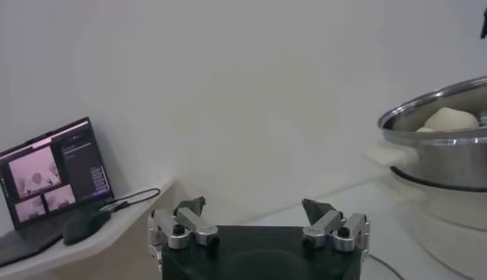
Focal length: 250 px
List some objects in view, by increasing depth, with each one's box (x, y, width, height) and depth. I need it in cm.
silver metal pot: [378, 77, 109, 115], 28.2 cm
white electric cooker: [381, 175, 106, 104], 32.7 cm
black computer mouse: [63, 211, 48, 34], 47.2 cm
black cable: [105, 188, 56, 24], 58.9 cm
black laptop: [0, 118, 113, 148], 73.9 cm

